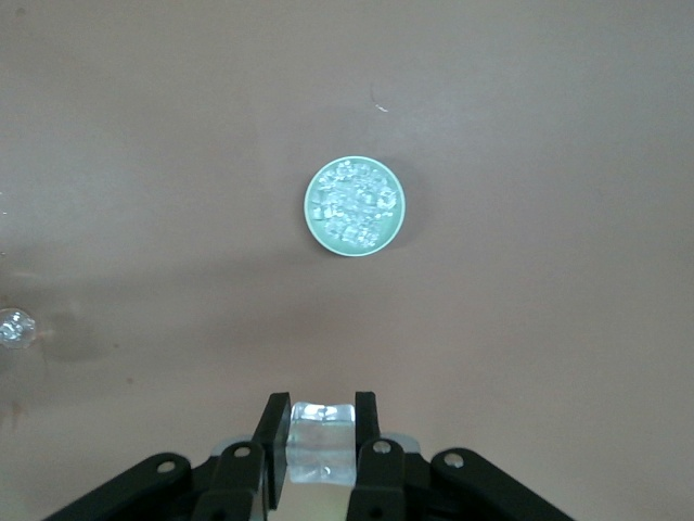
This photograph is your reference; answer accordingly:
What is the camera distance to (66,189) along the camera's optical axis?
616 millimetres

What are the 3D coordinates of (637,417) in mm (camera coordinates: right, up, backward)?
(470, -254, -679)

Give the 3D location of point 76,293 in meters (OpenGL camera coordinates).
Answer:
(-0.424, -0.049, -0.647)

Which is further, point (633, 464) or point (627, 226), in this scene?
point (633, 464)

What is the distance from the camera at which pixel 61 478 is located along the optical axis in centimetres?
71.2

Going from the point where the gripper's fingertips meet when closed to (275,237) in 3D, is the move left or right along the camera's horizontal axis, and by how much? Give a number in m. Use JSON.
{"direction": "left", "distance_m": 0.099}

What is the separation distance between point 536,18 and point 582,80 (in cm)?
10.7

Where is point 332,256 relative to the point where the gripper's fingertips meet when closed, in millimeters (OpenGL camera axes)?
(-15, 68, -468)

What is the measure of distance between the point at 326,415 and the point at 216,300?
0.528 meters

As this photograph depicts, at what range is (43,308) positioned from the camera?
0.652m

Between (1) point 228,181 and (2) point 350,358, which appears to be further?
(2) point 350,358

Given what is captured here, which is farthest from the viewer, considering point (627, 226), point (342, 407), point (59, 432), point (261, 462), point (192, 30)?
point (59, 432)

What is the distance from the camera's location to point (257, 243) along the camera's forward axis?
2.065 ft

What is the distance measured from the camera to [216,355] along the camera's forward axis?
66.4cm

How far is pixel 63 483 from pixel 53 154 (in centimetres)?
55.1

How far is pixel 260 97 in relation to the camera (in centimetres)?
58.9

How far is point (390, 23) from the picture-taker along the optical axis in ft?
1.864

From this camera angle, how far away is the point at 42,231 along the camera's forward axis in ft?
2.061

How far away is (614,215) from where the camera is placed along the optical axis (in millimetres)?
615

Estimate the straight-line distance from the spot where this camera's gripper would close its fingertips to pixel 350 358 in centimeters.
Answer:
50.8

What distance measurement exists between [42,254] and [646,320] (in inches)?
36.88

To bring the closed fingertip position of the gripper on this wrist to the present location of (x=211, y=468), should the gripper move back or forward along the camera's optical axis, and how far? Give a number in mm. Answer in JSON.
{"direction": "back", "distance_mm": 47}

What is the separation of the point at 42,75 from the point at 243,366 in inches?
20.09

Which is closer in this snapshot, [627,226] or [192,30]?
[192,30]

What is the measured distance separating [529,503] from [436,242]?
547mm

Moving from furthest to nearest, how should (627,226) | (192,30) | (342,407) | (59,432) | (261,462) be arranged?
(59,432) → (627,226) → (192,30) → (342,407) → (261,462)

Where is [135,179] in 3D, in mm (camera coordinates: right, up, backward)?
(-315, 121, -613)
